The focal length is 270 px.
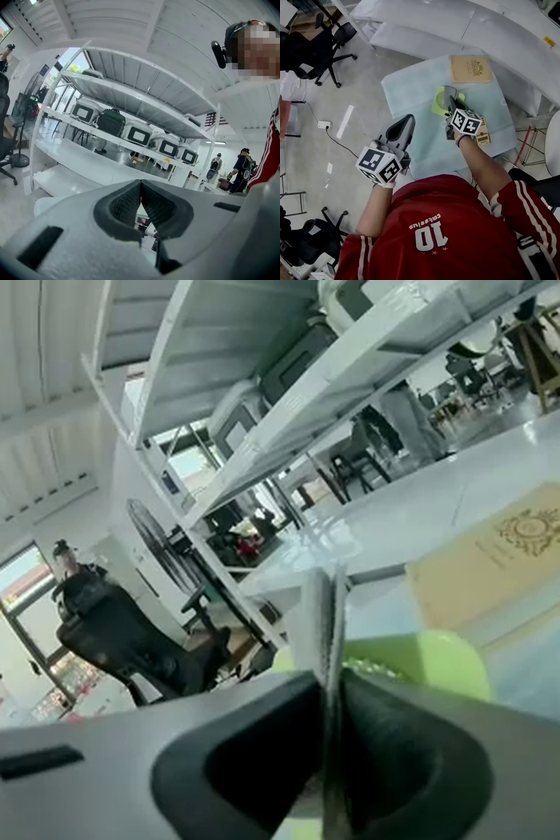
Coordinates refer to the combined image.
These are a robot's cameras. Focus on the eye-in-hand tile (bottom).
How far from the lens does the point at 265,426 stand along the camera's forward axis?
0.574 m

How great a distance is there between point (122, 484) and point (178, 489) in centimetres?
89.8

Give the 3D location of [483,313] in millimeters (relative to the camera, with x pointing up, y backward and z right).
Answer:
(743, -483, 586)

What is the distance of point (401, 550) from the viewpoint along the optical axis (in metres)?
0.528

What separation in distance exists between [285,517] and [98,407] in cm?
349.4

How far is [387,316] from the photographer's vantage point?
293 millimetres

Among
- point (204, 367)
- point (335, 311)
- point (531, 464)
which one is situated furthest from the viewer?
point (204, 367)

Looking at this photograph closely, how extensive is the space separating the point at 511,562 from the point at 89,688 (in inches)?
170.93

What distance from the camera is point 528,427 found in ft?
1.834

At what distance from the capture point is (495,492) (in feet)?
1.374

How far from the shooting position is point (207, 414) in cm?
130.8

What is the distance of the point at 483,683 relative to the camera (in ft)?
0.302

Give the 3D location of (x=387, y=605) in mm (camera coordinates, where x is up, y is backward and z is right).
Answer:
(-65, -355, 146)

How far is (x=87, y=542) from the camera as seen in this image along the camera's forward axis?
350.3 cm

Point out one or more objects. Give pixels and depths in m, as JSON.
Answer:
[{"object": "cloth", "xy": [328, 612], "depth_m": 0.106}]

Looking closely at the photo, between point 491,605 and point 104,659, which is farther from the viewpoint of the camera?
point 104,659

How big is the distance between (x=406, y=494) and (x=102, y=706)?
3.961m

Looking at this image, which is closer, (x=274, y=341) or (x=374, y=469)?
(x=274, y=341)
